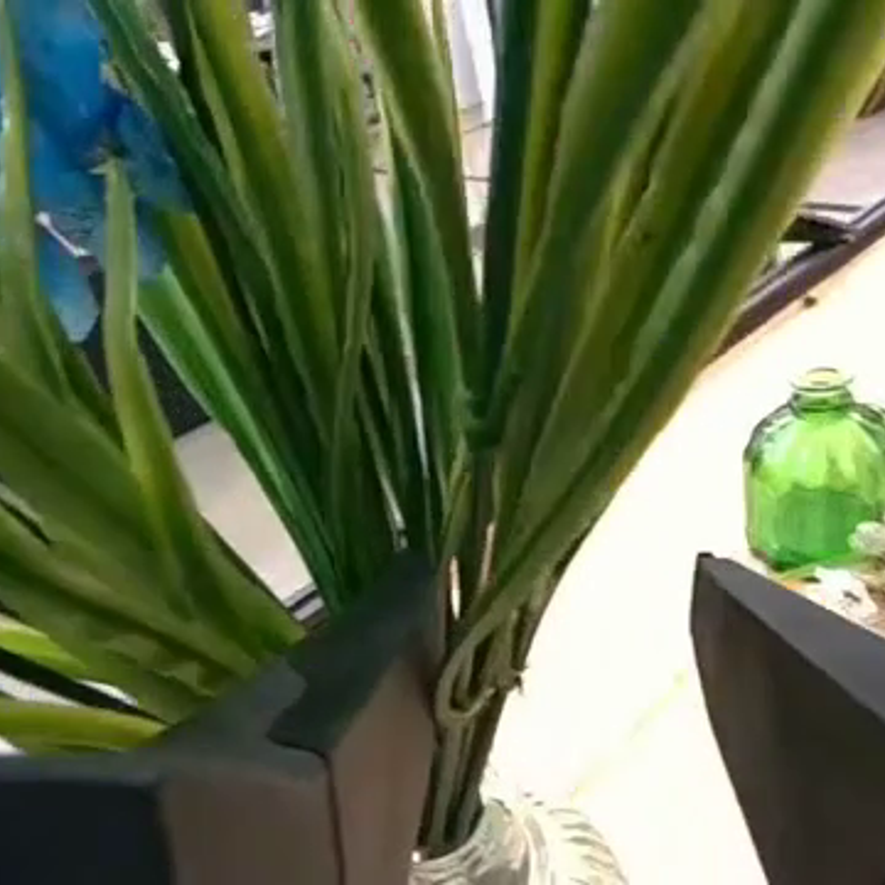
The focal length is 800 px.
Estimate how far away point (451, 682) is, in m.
0.099
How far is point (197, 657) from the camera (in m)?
0.105
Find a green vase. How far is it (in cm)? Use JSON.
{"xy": [827, 451], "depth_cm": 31.0}
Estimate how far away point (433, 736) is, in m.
0.093
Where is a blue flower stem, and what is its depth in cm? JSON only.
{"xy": [89, 726], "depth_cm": 9.7}
